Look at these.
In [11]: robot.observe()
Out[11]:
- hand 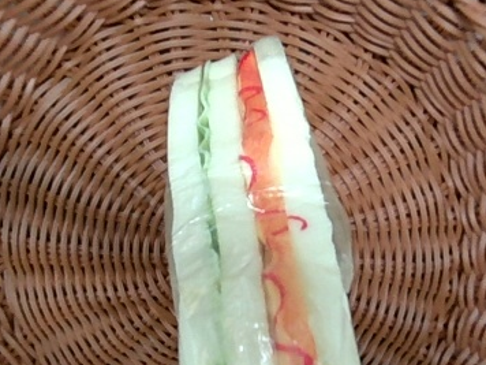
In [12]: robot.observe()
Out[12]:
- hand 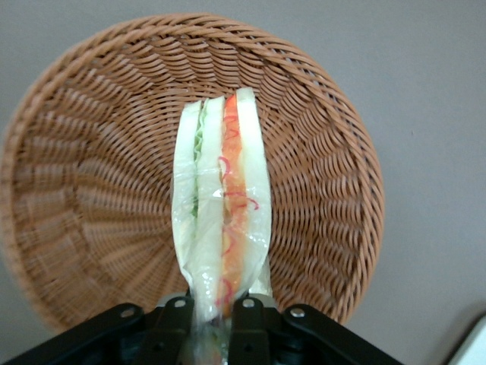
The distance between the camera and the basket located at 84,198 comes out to 26 centimeters.
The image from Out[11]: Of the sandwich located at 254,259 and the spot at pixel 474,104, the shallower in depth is the sandwich located at 254,259.
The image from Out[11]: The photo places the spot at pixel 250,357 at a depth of 13 centimeters.
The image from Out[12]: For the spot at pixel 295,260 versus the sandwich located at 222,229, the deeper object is the spot at pixel 295,260.
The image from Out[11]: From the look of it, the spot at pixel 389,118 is 23 centimeters from the camera.
